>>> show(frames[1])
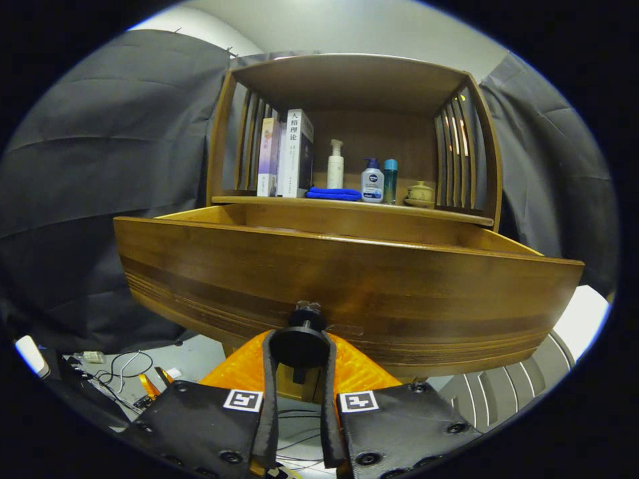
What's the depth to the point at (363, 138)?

0.646 m

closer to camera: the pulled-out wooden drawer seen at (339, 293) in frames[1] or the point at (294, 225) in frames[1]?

the pulled-out wooden drawer seen at (339, 293) in frames[1]

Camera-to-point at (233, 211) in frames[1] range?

0.436 m

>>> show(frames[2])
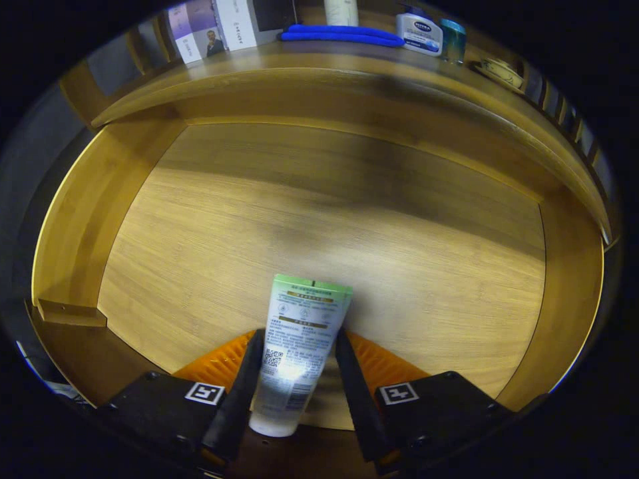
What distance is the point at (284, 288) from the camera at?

0.120 m

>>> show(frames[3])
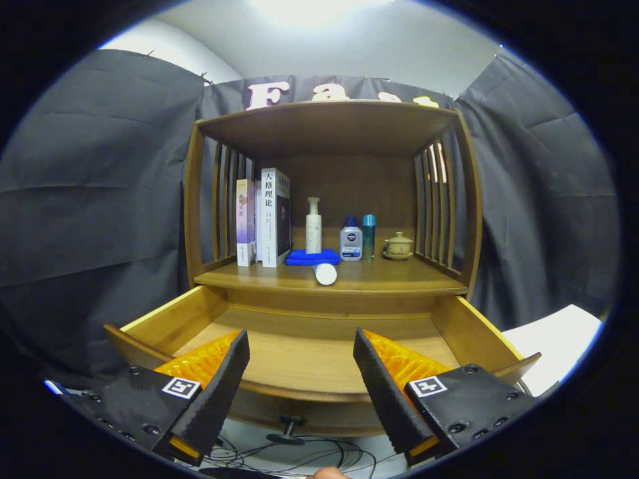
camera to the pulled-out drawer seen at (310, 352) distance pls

0.322 m

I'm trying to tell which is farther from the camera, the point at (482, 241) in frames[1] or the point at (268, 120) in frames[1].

the point at (268, 120) in frames[1]

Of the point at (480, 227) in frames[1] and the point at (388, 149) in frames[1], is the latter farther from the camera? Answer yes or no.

yes

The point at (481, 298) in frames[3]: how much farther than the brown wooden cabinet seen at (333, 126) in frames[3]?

0.399 m

